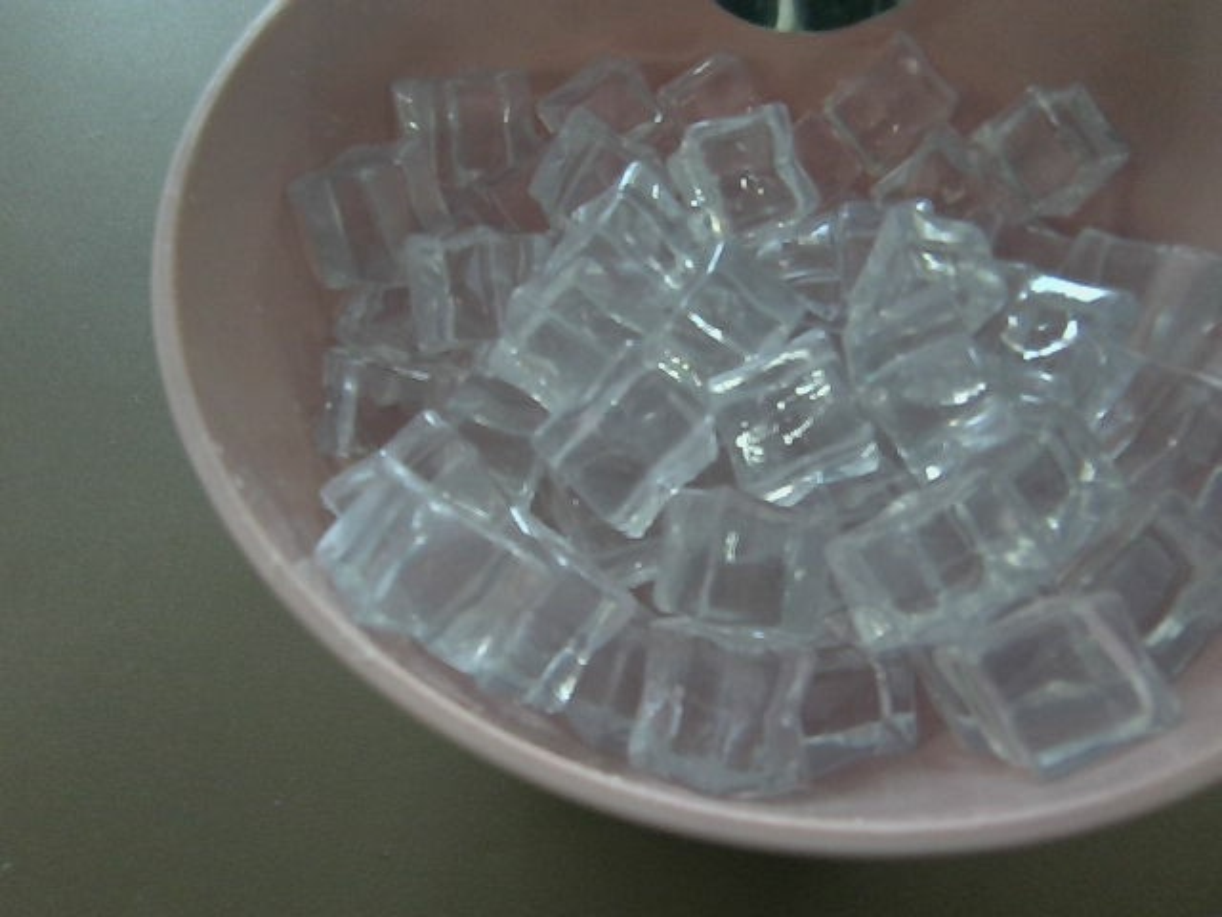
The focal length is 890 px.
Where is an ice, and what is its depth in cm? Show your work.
Pixel: (1054, 686)
Edge pixels: (957, 731), (1141, 647)
Size in pixels = √((1141 − 957)² + (731 − 647)²) = 202 px
Physical size ≈ 2.8 cm
Depth = focal length × physical size ÷ size in pixels = 890 × 2.8 ÷ 202 = 12.3 cm
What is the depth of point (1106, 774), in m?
0.104
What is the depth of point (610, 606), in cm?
12.5
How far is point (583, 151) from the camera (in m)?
0.189
